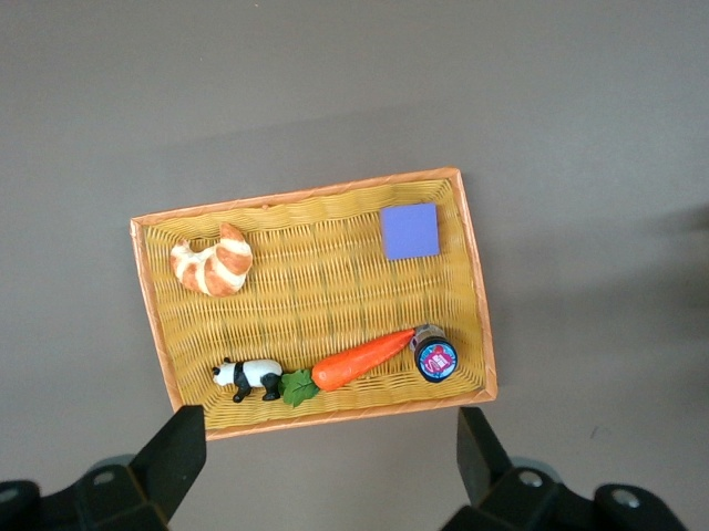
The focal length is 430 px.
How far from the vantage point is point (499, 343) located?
0.57 metres

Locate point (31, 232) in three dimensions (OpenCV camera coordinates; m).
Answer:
(-0.433, -0.050, 0.564)

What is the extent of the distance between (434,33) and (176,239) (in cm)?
41.7

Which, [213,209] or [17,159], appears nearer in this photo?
[213,209]

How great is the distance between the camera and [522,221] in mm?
559

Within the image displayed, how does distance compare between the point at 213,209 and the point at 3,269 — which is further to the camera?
the point at 3,269

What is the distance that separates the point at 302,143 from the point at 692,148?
1.649 ft

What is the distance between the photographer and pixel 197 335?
0.56 meters

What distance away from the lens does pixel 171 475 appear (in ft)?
0.40

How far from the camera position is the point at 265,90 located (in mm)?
546

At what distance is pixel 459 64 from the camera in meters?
0.54

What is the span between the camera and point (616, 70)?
541 millimetres

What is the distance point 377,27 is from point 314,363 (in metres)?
0.44

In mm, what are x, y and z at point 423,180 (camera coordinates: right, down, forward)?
(77, -105, 502)

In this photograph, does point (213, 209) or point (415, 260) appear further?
point (415, 260)

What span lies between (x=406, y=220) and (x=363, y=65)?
8.40 inches

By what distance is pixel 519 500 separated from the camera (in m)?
0.10

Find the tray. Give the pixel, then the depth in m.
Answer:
(317, 198), 0.509 m
